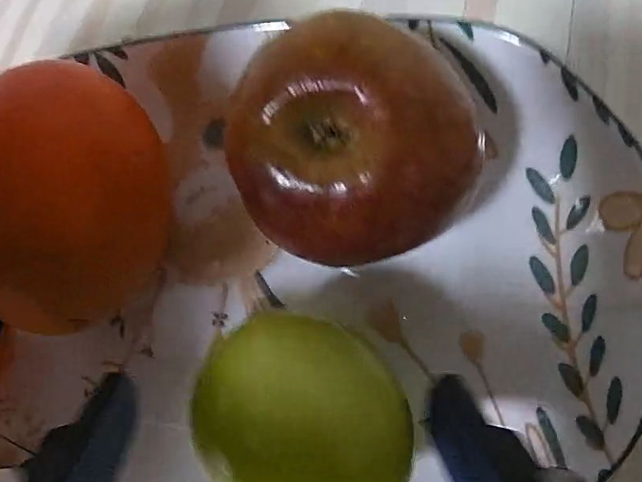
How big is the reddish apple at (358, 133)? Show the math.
True size ≈ 5.7 cm
Endpoints: (237, 187), (465, 86)
Size in the image = √((465 − 237)² + (187 − 86)²) = 249 px
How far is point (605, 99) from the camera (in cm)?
13.4
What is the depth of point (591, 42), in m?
0.137
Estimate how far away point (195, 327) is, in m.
0.166
